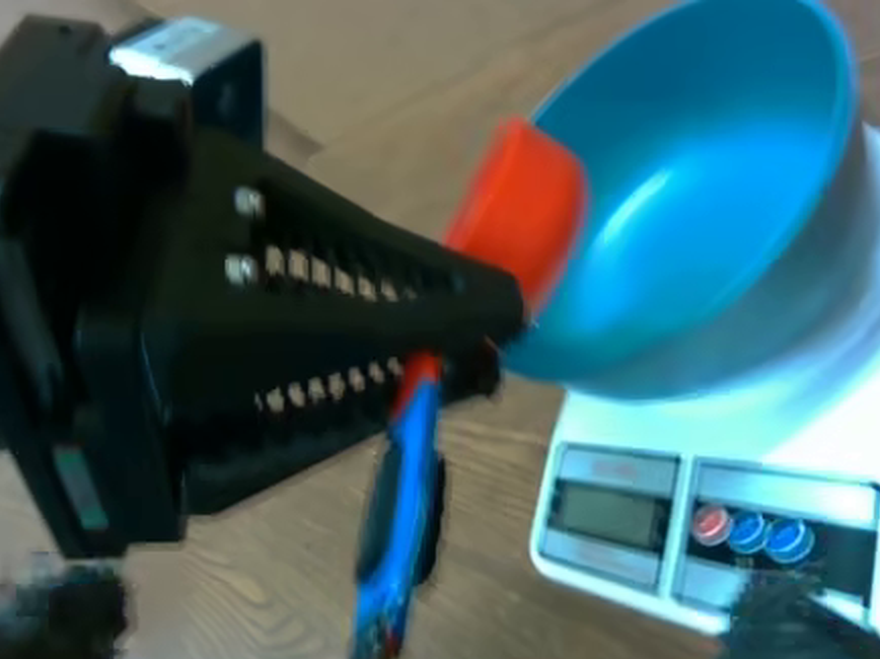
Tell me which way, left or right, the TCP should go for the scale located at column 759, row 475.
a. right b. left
a. right

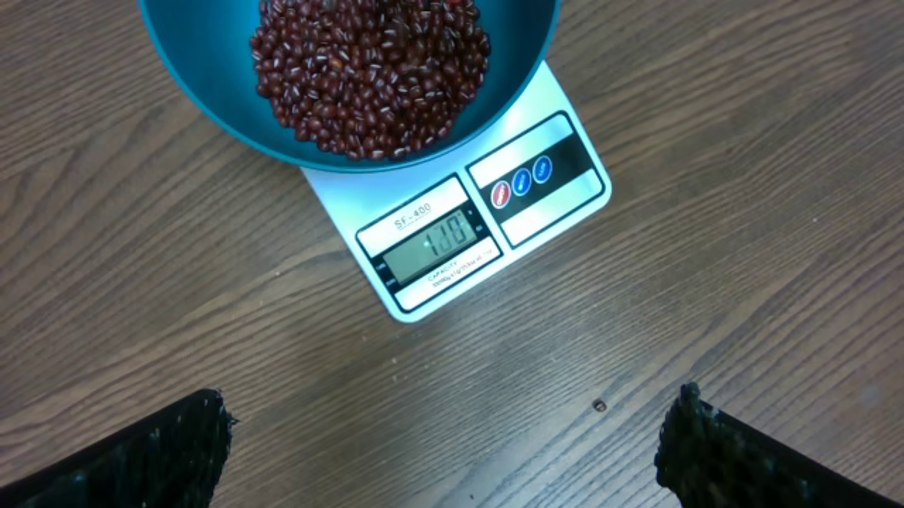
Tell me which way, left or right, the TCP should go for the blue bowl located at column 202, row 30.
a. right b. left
b. left

